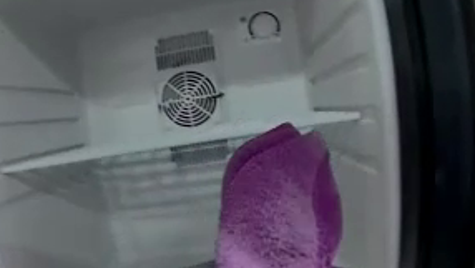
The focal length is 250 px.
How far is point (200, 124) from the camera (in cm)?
33.7
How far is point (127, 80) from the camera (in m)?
0.335
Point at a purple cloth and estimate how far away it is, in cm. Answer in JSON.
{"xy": [281, 212], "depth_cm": 9.3}
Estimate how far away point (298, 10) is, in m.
0.302
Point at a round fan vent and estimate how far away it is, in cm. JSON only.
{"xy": [188, 95], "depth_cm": 33.6}
